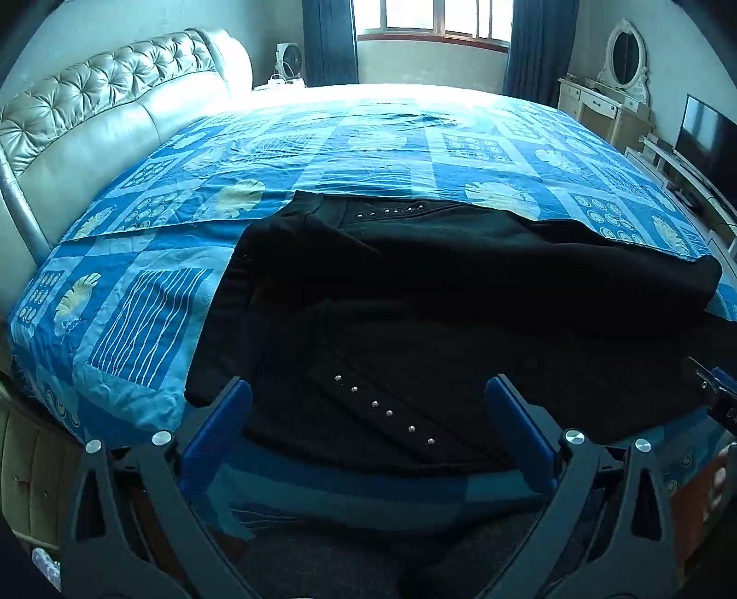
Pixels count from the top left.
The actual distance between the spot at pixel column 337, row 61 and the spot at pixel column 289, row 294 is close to 116.4 inches.
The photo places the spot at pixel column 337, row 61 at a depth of 81.1 inches.
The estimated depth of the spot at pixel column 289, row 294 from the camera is 9.4 inches.
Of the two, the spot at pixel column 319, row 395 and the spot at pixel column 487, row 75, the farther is the spot at pixel column 487, row 75.
